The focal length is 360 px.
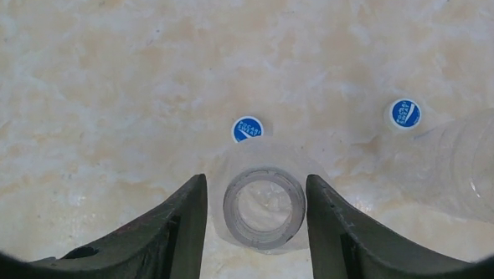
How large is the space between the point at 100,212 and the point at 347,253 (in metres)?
0.307

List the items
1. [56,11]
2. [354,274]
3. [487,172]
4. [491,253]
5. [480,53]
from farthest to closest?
[56,11], [480,53], [491,253], [487,172], [354,274]

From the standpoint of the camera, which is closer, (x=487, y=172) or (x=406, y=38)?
(x=487, y=172)

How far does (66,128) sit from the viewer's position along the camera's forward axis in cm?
35.2

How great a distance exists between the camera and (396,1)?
0.344 metres

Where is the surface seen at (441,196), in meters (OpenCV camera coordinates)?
(0.129, 0.037, 0.232)

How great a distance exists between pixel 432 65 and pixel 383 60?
0.152 feet

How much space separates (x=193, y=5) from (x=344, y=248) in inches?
12.97

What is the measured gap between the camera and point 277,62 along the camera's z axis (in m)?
0.345

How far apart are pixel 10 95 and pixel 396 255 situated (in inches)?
15.53

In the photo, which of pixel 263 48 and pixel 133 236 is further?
pixel 263 48

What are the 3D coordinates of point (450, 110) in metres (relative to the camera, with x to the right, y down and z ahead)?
(0.191, -0.028, 0.327)

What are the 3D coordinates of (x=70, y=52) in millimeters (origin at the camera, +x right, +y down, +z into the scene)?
(-173, -86, 362)

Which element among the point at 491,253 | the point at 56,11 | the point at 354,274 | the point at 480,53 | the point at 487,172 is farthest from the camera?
the point at 56,11

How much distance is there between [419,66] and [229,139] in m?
0.194

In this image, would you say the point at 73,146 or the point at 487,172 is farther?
the point at 73,146

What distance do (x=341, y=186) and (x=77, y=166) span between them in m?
0.246

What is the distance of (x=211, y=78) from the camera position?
348 millimetres

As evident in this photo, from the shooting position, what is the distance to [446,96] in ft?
1.079

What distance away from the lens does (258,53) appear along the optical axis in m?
0.348

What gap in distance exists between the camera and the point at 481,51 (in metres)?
0.332

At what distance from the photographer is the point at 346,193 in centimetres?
32.4

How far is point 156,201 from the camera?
33.6 cm
